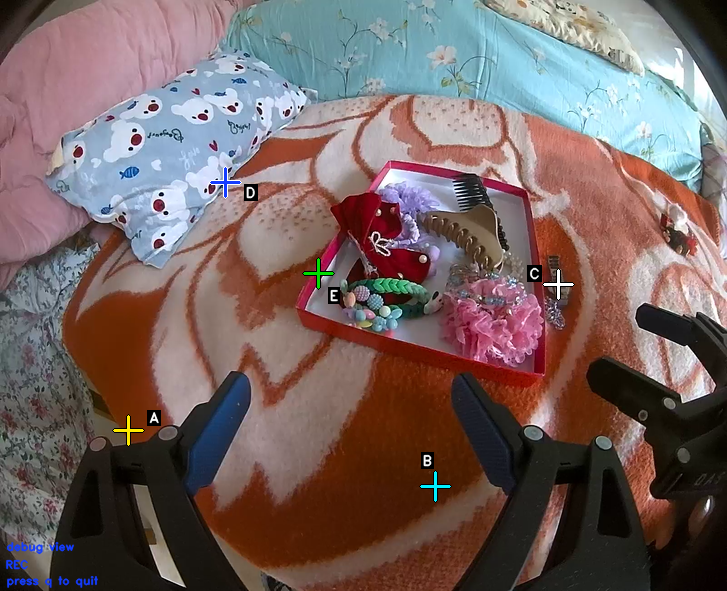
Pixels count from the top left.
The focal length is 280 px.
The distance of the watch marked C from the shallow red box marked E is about 26.6 centimeters.
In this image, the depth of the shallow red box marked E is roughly 25.8 centimeters.
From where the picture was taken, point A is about 20.7 centimeters away.
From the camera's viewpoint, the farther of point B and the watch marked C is the watch marked C.
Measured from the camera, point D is 43.9 centimeters away.
